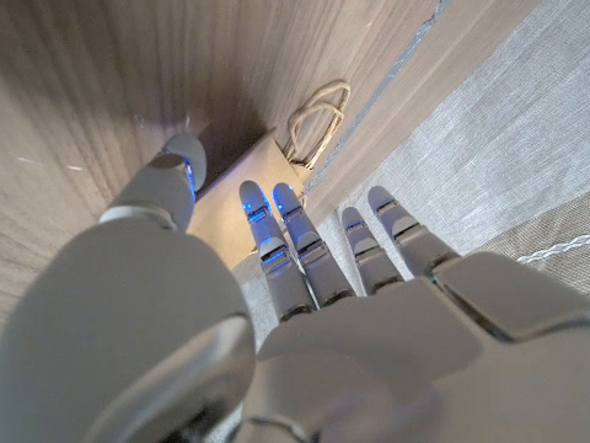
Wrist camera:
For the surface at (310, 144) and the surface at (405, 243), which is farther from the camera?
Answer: The surface at (310, 144)
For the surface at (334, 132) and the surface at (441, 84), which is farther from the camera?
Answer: The surface at (441, 84)
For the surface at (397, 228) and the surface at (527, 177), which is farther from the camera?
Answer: The surface at (527, 177)
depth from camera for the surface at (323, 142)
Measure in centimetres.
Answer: Approx. 27.3 cm
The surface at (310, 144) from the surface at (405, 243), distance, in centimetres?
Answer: Approx. 17.7 cm
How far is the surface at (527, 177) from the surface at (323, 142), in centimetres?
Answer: Approx. 35.2 cm
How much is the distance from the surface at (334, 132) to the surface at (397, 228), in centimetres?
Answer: Approx. 16.8 cm
